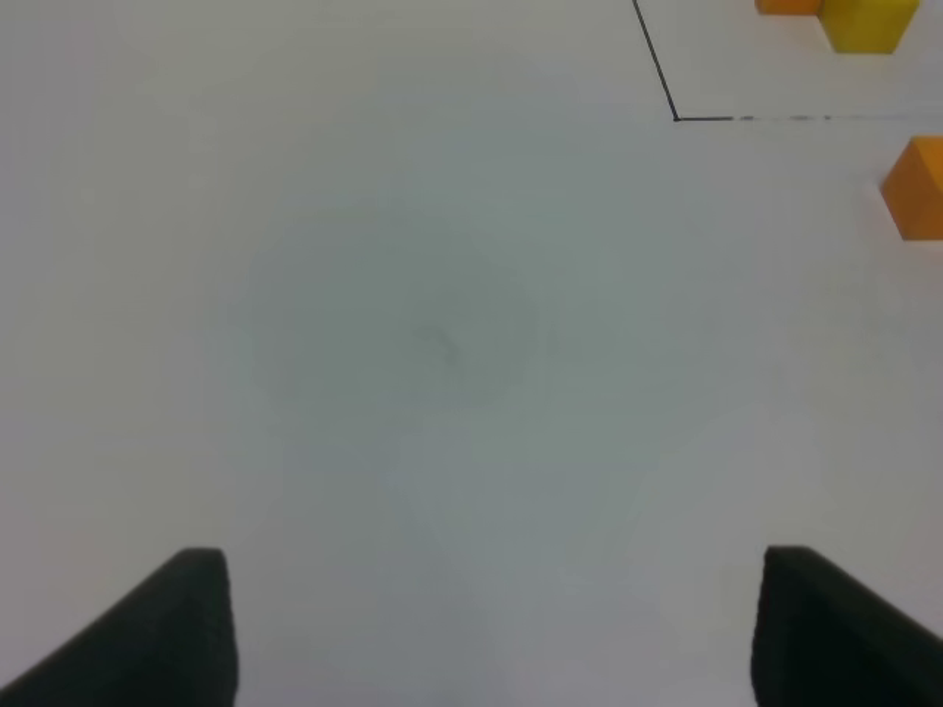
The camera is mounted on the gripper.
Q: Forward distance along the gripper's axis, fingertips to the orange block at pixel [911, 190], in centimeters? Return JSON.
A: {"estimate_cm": 36.5}
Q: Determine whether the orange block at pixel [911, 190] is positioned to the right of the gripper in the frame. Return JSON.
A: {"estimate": true}
